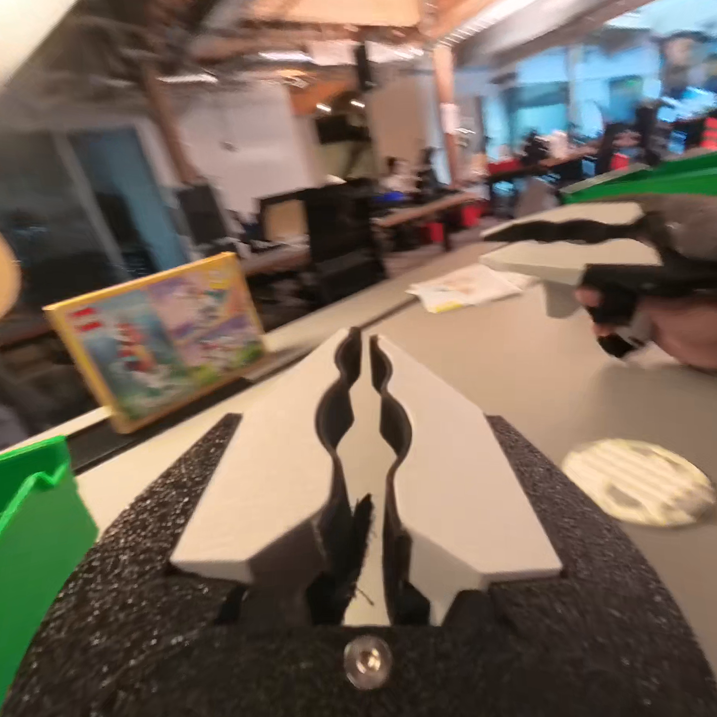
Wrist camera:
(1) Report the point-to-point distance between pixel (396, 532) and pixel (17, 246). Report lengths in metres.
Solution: 6.25 m
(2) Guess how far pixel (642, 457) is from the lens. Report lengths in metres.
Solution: 0.22 m
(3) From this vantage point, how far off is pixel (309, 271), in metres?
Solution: 2.45 m
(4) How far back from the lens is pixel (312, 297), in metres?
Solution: 2.44 m
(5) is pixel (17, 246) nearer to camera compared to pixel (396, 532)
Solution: no
